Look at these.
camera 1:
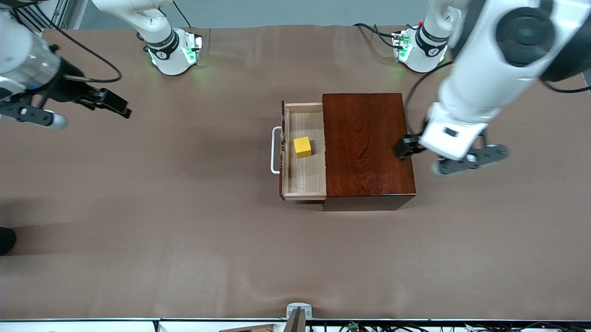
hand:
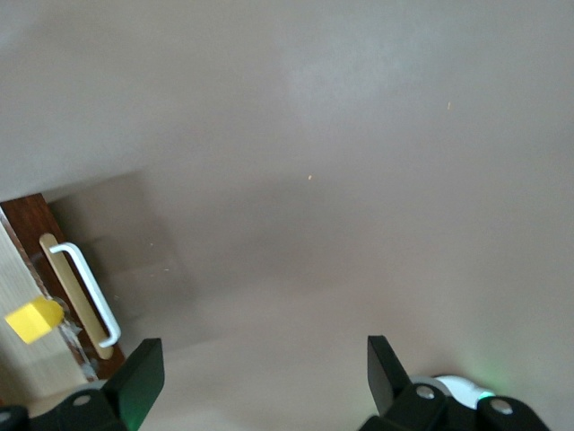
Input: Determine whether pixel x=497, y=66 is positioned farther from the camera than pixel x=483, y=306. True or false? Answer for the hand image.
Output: false
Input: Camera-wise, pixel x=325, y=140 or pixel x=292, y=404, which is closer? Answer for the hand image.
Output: pixel x=325, y=140
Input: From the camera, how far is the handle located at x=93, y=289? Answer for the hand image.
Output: 19.6 inches
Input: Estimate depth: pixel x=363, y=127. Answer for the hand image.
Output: 22.0 inches
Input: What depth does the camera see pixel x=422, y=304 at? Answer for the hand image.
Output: 25.0 inches
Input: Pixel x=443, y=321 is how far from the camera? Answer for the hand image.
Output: 25.2 inches
